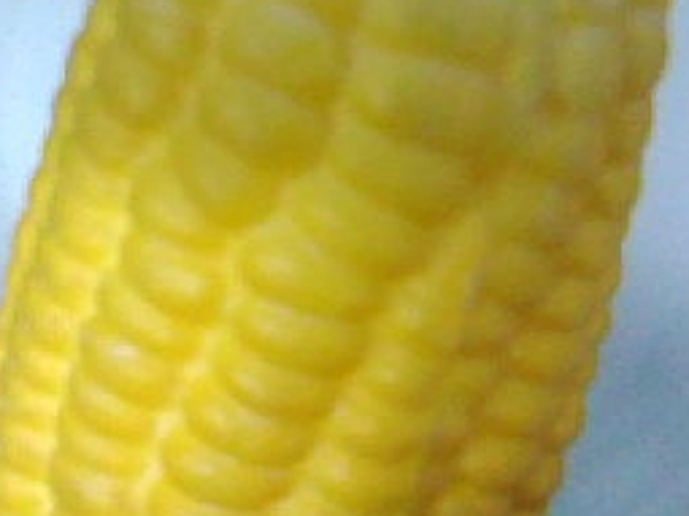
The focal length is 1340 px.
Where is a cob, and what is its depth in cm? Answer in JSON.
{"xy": [309, 309], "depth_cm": 8.7}
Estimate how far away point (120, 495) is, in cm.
9.4
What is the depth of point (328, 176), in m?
0.084
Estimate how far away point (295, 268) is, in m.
0.086
